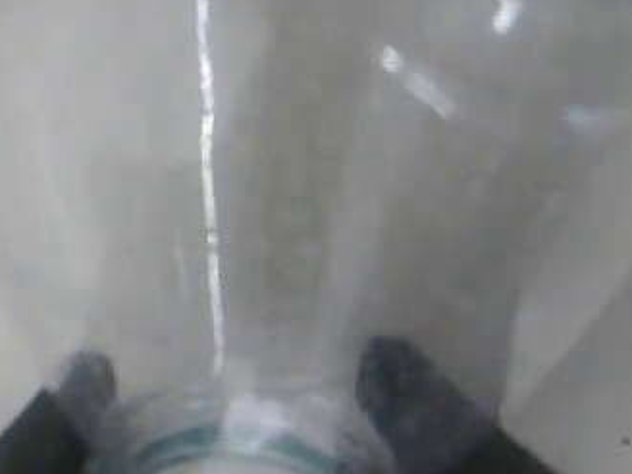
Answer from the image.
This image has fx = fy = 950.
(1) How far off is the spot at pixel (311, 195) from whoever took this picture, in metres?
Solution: 0.136 m
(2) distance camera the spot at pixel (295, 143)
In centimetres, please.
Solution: 13.4 cm
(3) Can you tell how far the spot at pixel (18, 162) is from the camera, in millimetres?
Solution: 144 mm
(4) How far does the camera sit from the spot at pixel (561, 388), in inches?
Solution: 4.8 in
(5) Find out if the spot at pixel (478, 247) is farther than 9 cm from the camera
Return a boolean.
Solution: True
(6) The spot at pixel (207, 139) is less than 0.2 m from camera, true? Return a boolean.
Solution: True
